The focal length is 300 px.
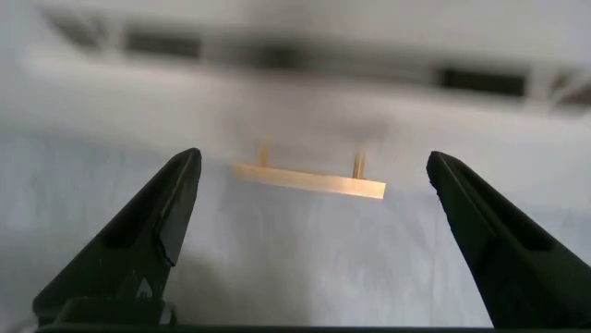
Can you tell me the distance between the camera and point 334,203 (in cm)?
72.7

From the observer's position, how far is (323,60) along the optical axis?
0.213 metres

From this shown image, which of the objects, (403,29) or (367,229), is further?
(367,229)

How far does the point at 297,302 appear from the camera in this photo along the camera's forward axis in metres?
0.706

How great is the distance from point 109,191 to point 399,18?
0.794 meters

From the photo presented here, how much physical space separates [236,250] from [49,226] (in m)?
0.478

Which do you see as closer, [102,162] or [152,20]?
[152,20]

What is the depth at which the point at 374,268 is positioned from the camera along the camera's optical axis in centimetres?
70.1

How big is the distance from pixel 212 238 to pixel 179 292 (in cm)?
15.7

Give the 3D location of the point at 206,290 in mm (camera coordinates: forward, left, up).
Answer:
(722, 211, -299)

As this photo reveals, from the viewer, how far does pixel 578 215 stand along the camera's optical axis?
713mm

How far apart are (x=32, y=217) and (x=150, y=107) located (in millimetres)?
683

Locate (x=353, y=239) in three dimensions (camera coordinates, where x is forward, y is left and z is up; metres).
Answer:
(0.712, -0.139, -0.172)

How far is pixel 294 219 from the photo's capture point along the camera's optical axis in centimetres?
72.3

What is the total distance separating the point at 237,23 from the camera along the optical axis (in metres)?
0.184

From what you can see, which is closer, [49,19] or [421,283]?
[49,19]

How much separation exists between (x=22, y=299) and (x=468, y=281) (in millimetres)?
1058

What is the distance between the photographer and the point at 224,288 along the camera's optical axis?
2.354 ft

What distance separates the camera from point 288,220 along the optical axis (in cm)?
72.3

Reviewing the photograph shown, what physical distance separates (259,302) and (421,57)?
668 millimetres

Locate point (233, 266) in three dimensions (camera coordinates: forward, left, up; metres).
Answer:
(0.713, 0.144, -0.238)
